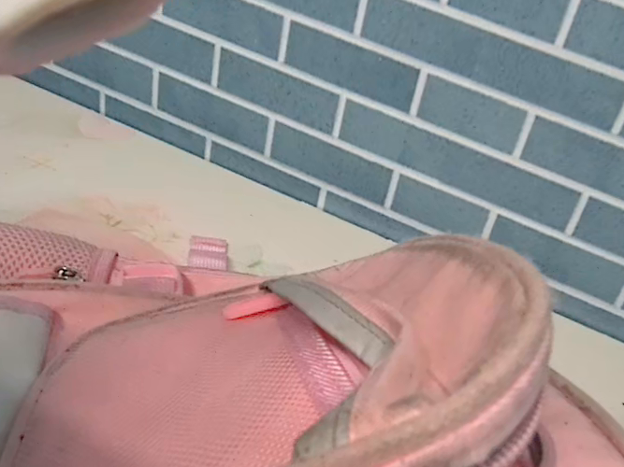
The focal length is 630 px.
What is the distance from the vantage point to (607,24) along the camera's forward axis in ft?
1.53

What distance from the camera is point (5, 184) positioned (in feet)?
1.65

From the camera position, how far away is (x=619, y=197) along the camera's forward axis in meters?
0.50

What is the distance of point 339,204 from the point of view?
61.0 centimetres

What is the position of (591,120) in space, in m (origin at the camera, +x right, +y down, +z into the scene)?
(0.218, -0.078, 0.489)

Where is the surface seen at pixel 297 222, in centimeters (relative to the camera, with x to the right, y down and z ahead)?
(-0.8, -0.4, 54.9)

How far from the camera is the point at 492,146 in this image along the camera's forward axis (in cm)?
53.0

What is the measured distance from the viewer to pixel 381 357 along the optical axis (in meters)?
0.15

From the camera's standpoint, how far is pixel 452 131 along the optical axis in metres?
0.54

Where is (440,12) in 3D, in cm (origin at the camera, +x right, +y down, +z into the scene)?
(10.4, -15.6, 51.6)

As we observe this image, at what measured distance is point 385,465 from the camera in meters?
0.09

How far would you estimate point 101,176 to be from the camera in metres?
0.54
